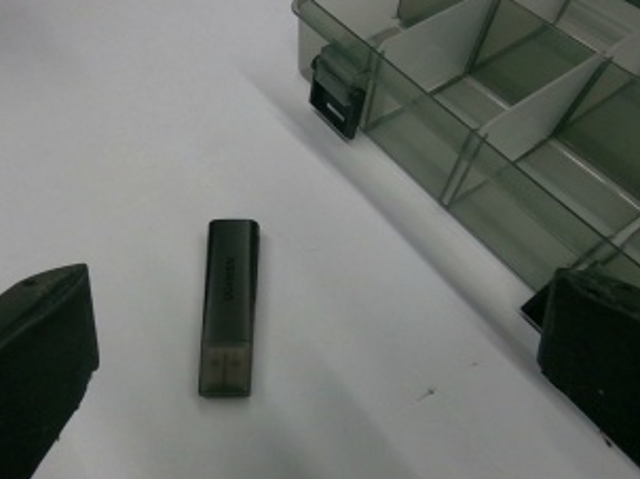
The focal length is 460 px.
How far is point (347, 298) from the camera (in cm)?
16.1
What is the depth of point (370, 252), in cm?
17.0
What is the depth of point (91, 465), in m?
0.135
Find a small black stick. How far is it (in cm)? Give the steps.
Location: (229, 307)
Edge pixels: (224, 394), (234, 219)
Size in pixels = √((234 − 224)² + (394 − 219)²) = 175 px
True size ≈ 6.0 cm
Depth = focal length × true size / size in pixels = 460 × 6.0 / 175 = 15.8 cm
